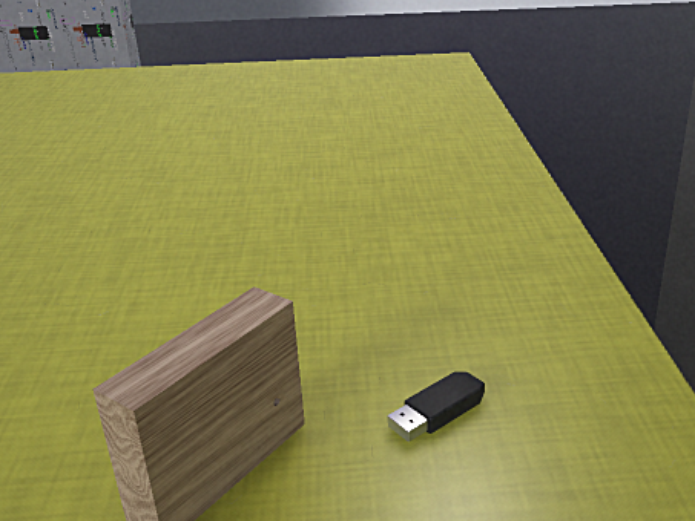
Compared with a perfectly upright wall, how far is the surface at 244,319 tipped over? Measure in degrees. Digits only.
90
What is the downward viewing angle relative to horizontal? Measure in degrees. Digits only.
29
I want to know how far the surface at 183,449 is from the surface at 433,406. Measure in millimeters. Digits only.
115
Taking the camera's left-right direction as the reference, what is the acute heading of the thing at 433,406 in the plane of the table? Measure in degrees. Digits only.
38
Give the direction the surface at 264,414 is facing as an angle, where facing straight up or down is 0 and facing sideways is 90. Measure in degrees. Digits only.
90
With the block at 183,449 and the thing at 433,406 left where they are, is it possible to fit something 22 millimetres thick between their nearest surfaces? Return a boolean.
true
